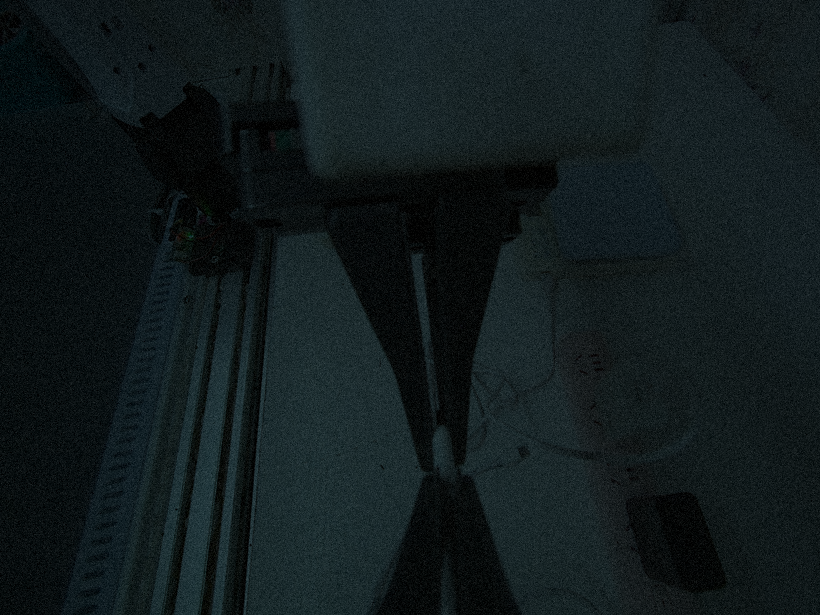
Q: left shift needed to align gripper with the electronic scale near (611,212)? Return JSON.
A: {"estimate": false}
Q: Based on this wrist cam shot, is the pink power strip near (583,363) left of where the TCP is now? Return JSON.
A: {"estimate": false}
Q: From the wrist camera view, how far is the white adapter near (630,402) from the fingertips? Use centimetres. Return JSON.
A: {"estimate_cm": 20.7}
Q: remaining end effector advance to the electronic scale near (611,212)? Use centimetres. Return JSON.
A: {"estimate_cm": 33.4}
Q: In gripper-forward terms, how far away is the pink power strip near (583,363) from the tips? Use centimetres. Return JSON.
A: {"estimate_cm": 20.6}
